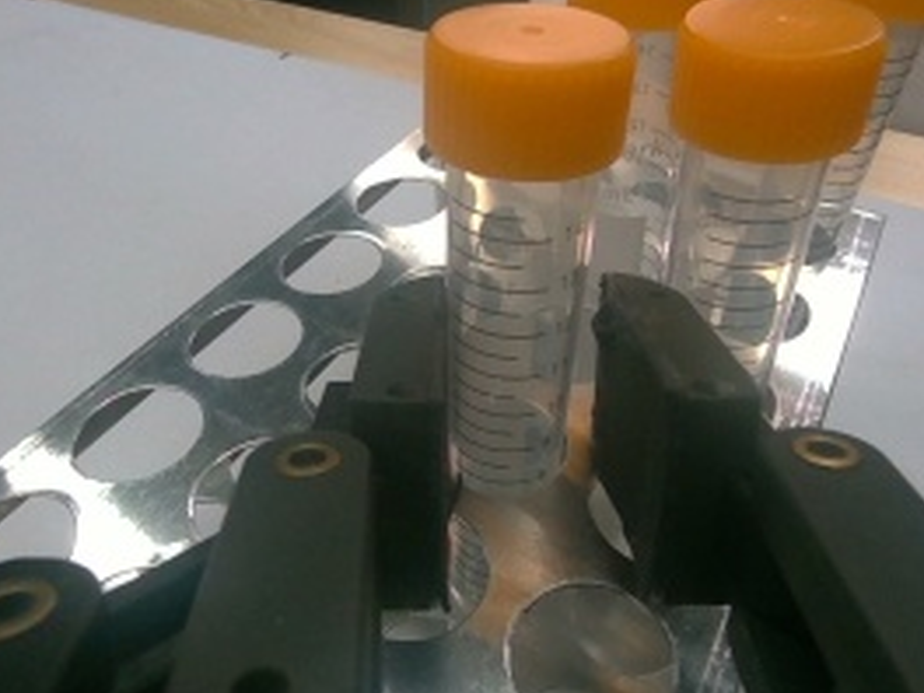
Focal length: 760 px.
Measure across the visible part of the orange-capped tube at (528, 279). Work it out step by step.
Physical span ≈ 5.4 cm
Endpoints: (528, 5), (528, 491)
Apparent span = 491 − 5 = 486 px
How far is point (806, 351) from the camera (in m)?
0.12
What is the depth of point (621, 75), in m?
0.07
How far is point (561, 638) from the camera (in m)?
0.09
